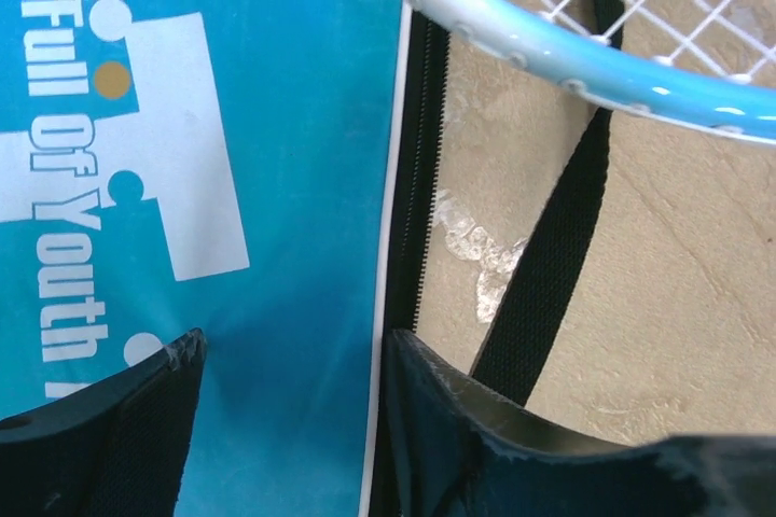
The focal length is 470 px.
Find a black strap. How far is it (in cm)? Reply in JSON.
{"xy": [510, 363], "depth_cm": 15.7}
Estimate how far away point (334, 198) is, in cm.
14.8
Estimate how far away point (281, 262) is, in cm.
14.8
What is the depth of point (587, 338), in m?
0.156
